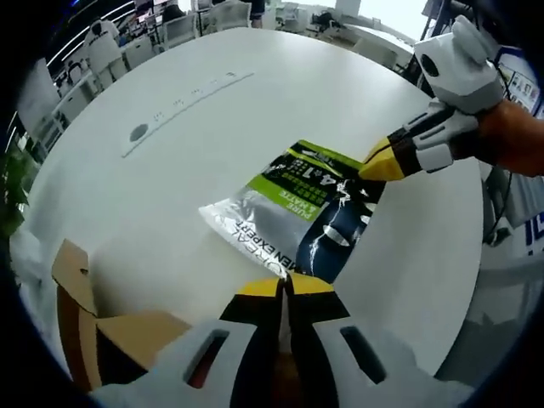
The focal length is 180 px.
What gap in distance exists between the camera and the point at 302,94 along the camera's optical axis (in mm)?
266

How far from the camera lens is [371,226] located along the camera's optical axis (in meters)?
0.168

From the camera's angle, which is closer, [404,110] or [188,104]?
[188,104]

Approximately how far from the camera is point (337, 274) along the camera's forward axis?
140 millimetres

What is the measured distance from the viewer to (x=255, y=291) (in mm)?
85

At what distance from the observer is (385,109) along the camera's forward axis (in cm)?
27.4

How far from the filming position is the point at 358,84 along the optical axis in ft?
1.016

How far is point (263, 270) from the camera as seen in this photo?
145 mm

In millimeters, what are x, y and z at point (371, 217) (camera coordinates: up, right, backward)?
(-21, 97, -172)

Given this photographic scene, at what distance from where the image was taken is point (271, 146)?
0.207 m

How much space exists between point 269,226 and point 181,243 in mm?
87

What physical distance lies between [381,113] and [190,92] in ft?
1.160

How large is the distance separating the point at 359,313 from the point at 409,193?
0.519 ft

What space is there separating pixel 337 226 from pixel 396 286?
9.5cm

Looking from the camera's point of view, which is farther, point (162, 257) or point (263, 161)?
point (263, 161)

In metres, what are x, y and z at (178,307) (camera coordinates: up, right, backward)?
(-0.100, -0.092, -0.122)

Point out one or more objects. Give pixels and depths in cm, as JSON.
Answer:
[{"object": "white counter", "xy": [170, 170], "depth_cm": 18.6}, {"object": "glossy green-and-black foil pouch", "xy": [302, 204], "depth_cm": 16.2}]

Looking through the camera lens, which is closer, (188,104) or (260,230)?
(260,230)
